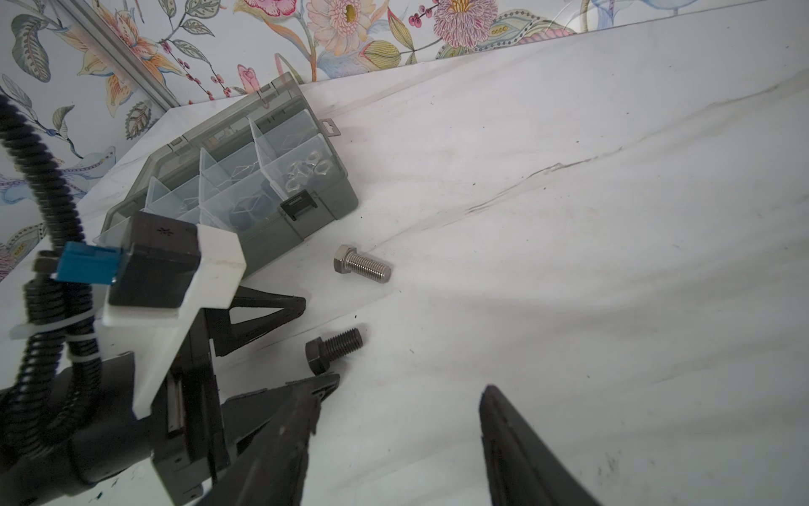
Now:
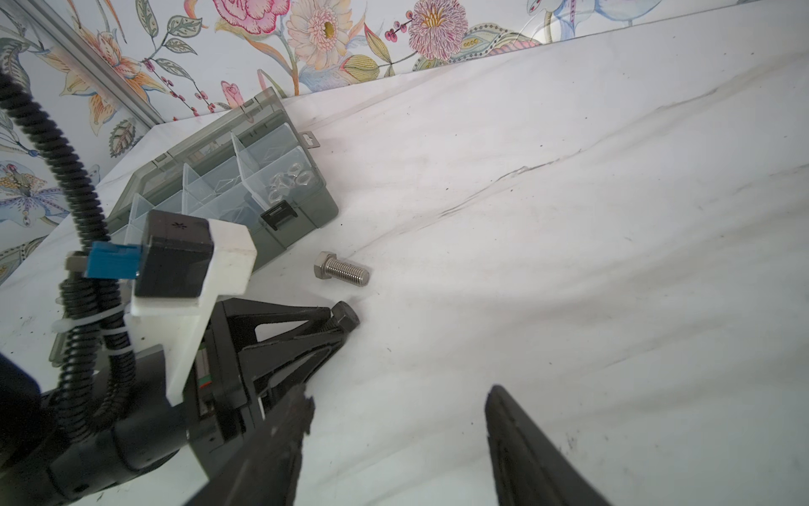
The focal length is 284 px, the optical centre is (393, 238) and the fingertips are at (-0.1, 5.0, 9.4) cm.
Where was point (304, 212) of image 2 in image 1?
[323, 203]
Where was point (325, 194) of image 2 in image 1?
[346, 185]
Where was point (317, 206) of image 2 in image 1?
[337, 197]
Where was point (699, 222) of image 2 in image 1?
[758, 232]
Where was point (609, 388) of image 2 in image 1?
[653, 408]
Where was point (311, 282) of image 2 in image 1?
[329, 276]
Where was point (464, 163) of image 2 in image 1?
[492, 157]
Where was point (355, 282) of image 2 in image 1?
[376, 278]
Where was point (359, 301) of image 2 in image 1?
[379, 298]
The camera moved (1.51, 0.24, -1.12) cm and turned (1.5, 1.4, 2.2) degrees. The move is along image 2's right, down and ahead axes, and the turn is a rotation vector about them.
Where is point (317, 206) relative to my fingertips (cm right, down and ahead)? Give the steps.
In image 1: (337, 197)
Lens distortion: small
With the camera's turn undone = (337, 197) rotated by (-1.5, -1.4, -2.2) degrees = (329, 207)
Disparity in x = 329 − 317 = 12 px
Pixels from centre = 329 − 393 = -64 px
Depth = (focal length × move right − pixels from centre × move ahead) / disparity = (284 × 1.51 − (-64) × (-1.12)) / 12 = (428.84 − 71.68) / 12 = 357.16 / 12 = 29.8 cm
Right of the camera ≈ -8.0 cm
Down from the camera ≈ -3.2 cm
From the fingertips = (right, down, depth) − fingertips = (-8.0, -3.2, 29.8) − (-0.1, 5.0, 9.4) = (-7.9, -8.2, 20.4) cm
Would the fingertips close on that exact spot? no
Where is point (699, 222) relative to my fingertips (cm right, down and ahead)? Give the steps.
In image 1: (758, 232)
Lens distortion: small
With the camera's turn undone = (758, 232) rotated by (-1.5, -1.4, -2.2) degrees = (740, 226)
Disparity in x = 740 − 699 = 41 px
Pixels from centre = 740 − 393 = 347 px
Depth = (focal length × move right − pixels from centre × move ahead) / disparity = (284 × 1.51 − 347 × (-1.12)) / 41 = (428.84 − (-388.64)) / 41 = 817.48 / 41 = 19.9 cm
Right of the camera = (x − centre x) × depth / focal length = (699 − 393) × 19.9 / 284 = 21.4 cm
Down from the camera = (y − centre y) × depth / focal length = (222 − 238) × 19.9 / 284 = -1.1 cm
From the fingertips = (right, down, depth) − fingertips = (21.4, -1.1, 19.9) − (-0.1, 5.0, 9.4) = (21.5, -6.1, 10.5) cm
Would the fingertips close on that exact spot? no
